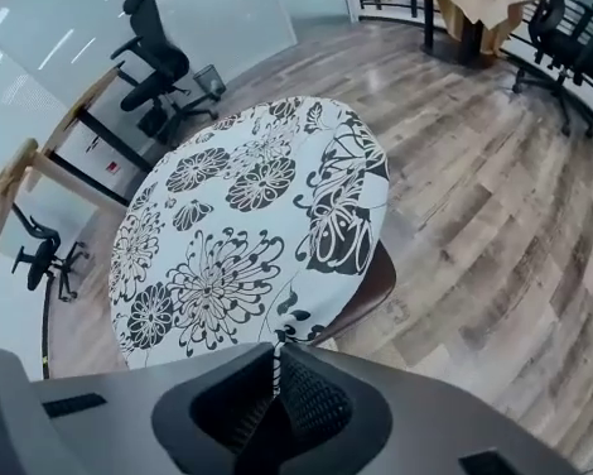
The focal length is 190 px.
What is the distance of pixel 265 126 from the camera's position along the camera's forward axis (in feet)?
0.815

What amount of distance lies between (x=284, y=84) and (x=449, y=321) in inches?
63.01

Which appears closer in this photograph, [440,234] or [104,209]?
[440,234]

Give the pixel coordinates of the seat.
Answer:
[372,292]

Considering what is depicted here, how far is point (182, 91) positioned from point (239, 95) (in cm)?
44.7

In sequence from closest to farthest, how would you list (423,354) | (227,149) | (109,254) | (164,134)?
(227,149)
(423,354)
(109,254)
(164,134)

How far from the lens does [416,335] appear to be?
0.455m

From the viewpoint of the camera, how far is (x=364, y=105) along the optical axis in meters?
0.925

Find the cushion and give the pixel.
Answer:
(249, 217)

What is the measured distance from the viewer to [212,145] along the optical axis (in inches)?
10.62

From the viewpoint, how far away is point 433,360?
0.408 meters

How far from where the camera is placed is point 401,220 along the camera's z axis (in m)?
0.618

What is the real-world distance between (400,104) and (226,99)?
1327mm

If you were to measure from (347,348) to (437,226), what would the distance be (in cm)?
48.2

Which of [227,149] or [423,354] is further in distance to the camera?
[423,354]

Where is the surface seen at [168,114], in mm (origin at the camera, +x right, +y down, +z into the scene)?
(-1141, -1160, 1377)

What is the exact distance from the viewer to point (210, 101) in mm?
1459

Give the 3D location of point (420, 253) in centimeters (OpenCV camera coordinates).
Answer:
(39.2, 4.5, 55.4)

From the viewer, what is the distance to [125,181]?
148.3 cm
